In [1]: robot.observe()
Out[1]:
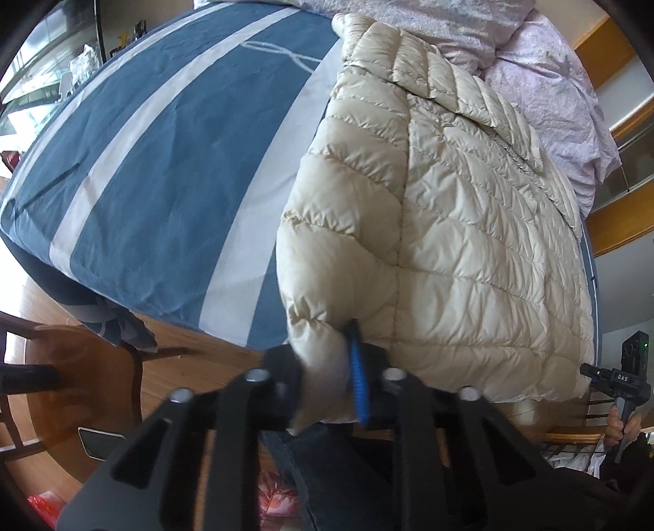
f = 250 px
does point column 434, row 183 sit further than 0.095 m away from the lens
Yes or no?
Yes
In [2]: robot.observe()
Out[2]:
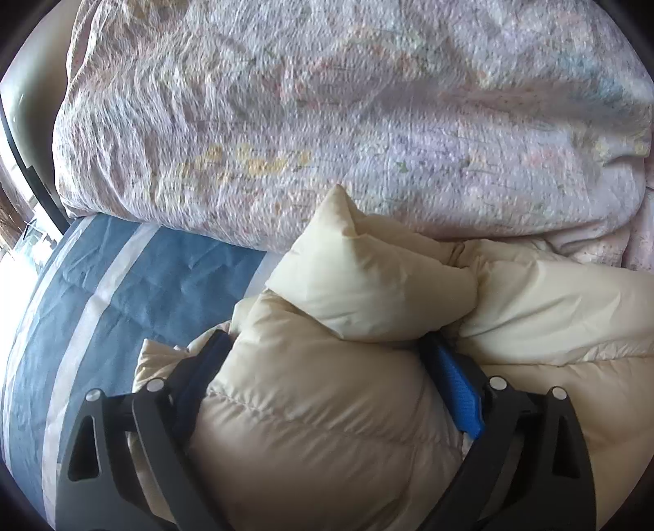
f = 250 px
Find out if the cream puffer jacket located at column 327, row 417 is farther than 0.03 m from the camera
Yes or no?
Yes
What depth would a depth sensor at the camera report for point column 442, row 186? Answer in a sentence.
That's 0.098 m.
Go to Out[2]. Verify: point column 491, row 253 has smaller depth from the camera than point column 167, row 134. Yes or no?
Yes
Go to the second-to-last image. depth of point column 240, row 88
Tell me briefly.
About 0.174 m.
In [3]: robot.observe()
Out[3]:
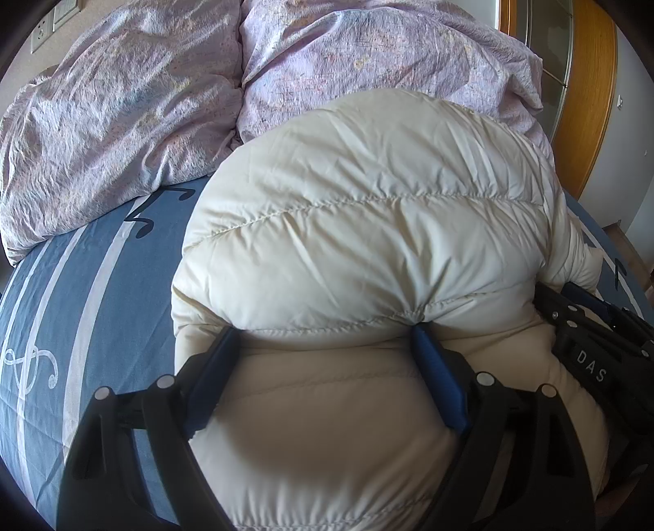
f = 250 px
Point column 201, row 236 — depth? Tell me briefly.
Looks like 0.106 m.
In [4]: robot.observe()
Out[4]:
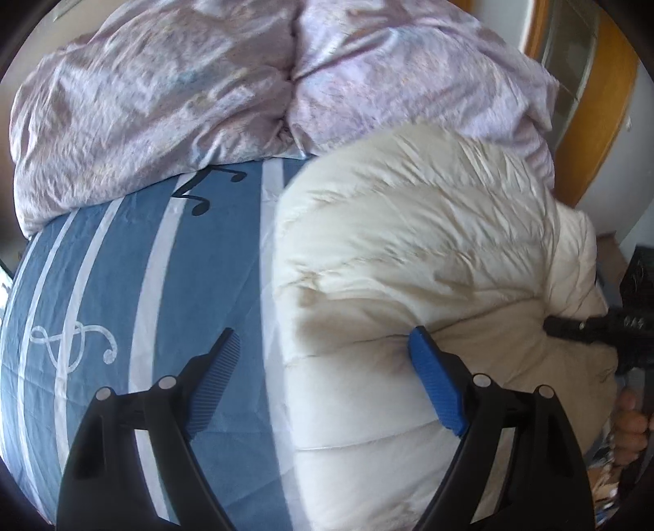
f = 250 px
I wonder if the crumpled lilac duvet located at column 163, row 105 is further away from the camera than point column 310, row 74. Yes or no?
No
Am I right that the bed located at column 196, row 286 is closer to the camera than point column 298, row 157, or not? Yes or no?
Yes
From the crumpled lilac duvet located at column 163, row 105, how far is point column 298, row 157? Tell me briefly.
About 0.220 m.
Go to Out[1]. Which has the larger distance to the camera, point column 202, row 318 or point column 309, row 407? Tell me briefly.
Point column 202, row 318, I'd say.
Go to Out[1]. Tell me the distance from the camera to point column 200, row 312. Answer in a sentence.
Its depth is about 0.121 m.
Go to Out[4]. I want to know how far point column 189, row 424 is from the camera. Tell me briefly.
Looks like 0.057 m.
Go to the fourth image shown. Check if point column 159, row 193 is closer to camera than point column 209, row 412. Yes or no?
No
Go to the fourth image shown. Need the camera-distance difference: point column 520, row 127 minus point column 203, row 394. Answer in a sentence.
Point column 520, row 127 is farther by 0.217 m.
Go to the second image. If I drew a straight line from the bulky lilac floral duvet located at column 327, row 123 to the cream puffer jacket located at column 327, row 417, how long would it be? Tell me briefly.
About 0.118 m.
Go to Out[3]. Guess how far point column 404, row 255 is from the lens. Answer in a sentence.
It's about 0.090 m away.
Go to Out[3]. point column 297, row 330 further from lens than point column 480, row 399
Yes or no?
Yes
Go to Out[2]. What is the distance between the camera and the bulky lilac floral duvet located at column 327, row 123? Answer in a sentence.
The camera is 0.106 m from the bulky lilac floral duvet located at column 327, row 123.
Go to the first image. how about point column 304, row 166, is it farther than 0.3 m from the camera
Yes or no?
No
